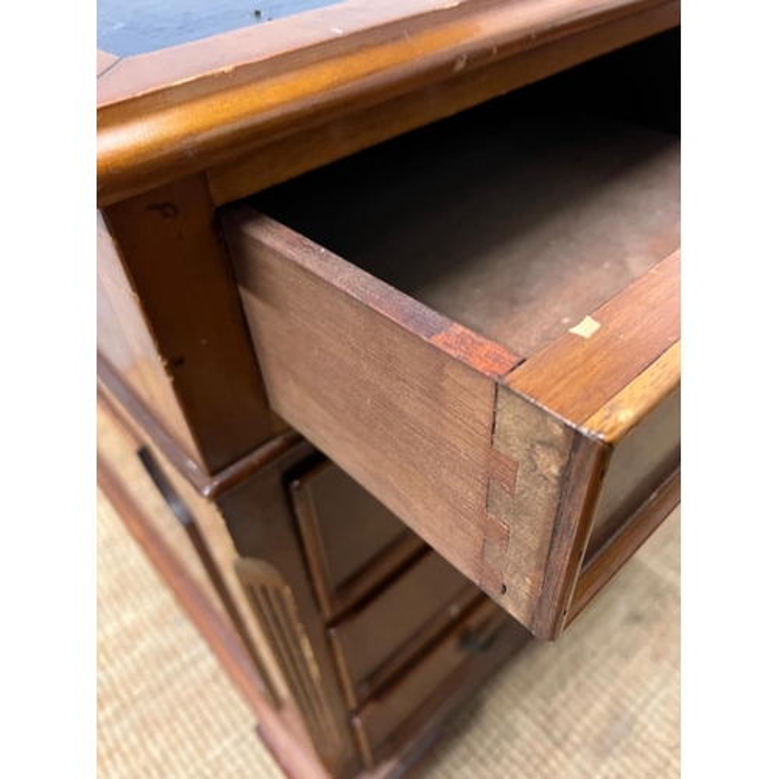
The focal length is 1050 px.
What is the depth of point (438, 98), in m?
0.551
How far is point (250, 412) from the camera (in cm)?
61.1
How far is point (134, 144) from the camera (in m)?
0.453
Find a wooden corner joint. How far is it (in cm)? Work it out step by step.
Position in the image: (536, 510)
Edges: (536, 634), (539, 407)
Apparent size = √((539 − 536)² + (634 − 407)²) = 227 px
Real size ≈ 9.5 cm
Depth = focal length × real size ÷ apparent size = 1050 × 9.5 ÷ 227 = 43.9 cm
